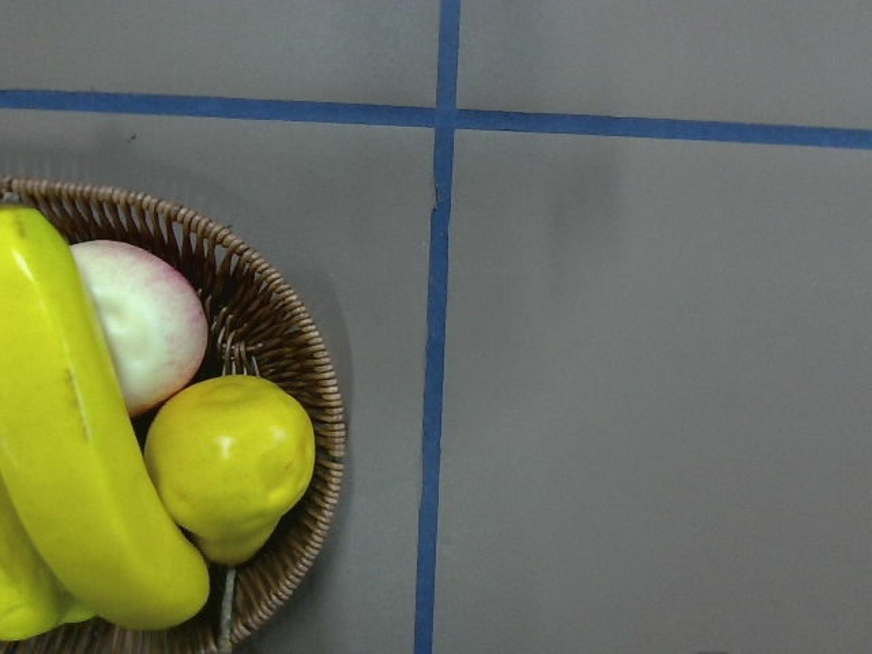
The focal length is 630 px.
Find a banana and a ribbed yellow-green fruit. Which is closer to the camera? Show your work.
Banana: pixel (81, 451), depth ≈ 21.4 cm
Ribbed yellow-green fruit: pixel (225, 457), depth ≈ 24.9 cm
Comparison: 21.4 < 24.9
Closer to the camera: banana
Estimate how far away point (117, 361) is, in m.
0.253
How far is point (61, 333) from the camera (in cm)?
21.6
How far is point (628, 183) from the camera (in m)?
0.332
